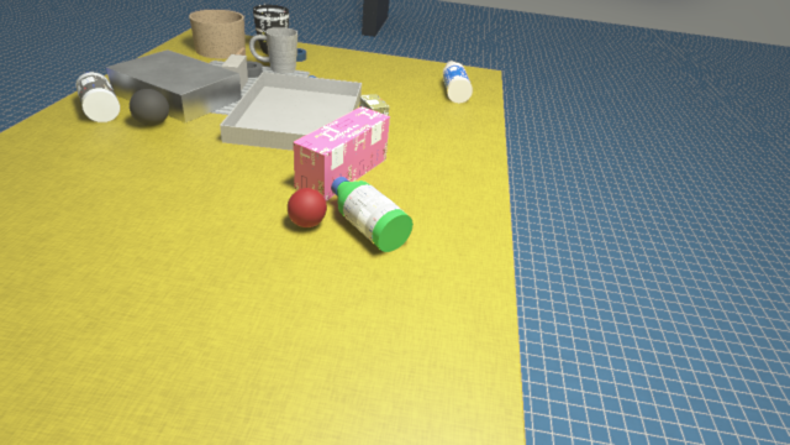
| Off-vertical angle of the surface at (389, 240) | 0° |
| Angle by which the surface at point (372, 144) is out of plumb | 0° |
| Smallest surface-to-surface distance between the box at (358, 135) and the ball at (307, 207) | 3.2 centimetres |
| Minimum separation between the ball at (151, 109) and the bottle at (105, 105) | 2.7 centimetres |
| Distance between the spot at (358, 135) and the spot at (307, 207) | 16.8 centimetres |
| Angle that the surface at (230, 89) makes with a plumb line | 0° |
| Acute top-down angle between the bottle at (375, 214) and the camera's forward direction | 42° |
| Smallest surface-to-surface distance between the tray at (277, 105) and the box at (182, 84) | 2.4 centimetres |
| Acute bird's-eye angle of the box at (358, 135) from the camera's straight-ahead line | 28° |
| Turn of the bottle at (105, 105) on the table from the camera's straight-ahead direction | 37° |
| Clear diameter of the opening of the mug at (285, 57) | 6.9 centimetres |
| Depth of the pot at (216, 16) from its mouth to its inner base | 8.1 centimetres |
